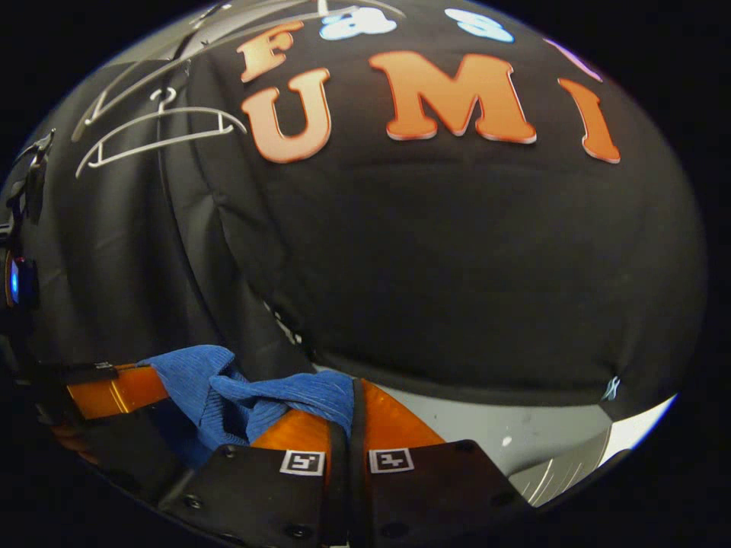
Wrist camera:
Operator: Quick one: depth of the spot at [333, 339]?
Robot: 97.4 centimeters
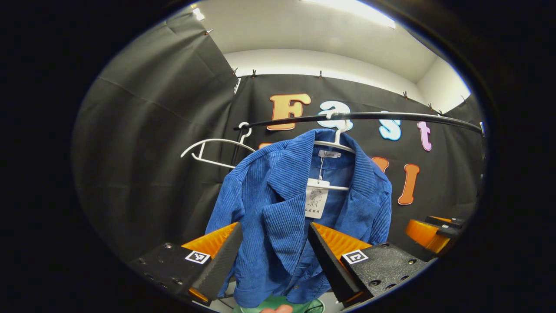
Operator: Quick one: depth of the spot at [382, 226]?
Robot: 22.4 centimeters
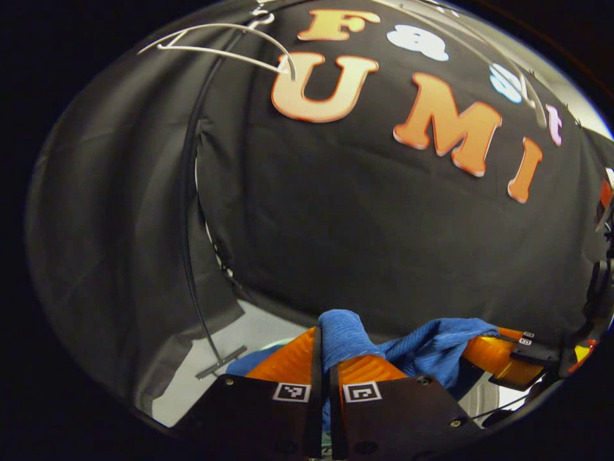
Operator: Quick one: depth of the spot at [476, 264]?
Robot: 58.1 centimeters
